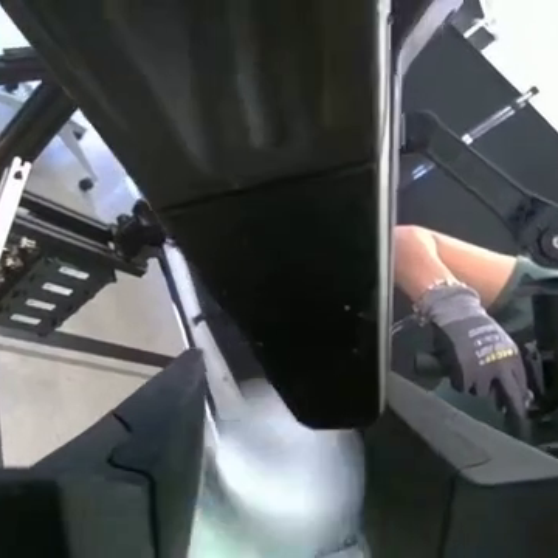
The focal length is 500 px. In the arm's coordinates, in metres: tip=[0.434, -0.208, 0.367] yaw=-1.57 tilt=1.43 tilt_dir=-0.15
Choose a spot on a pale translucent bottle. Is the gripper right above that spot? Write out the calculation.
Pale translucent bottle: pixel (285, 471)
Spot straight below the gripper: left of the picture
Offset right in the picture ~ 0.004 m
Offset up in the picture ~ -0.023 m
Picture right, in the arm's axes = (cos(yaw), sin(yaw)) = (cos(-1.57), sin(-1.57)) = (0.001, -1.000)
Picture up, in the arm's axes = (-sin(yaw), cos(yaw)) = (1.000, 0.001)
Move = offset right * picture right + offset up * picture up = 0.004 * (0.001, -1.000) + (-0.023) * (1.000, 0.001) = (-0.023, -0.004) m
New position = tip + move = (0.434, -0.208) + (-0.023, -0.004) = (0.411, -0.212) m
Length of the move = sqrt((-0.023)**2 + (-0.004)**2) = 0.023 m
Lined up (within 0.02 m)? 0.023 >= 0.02, so no
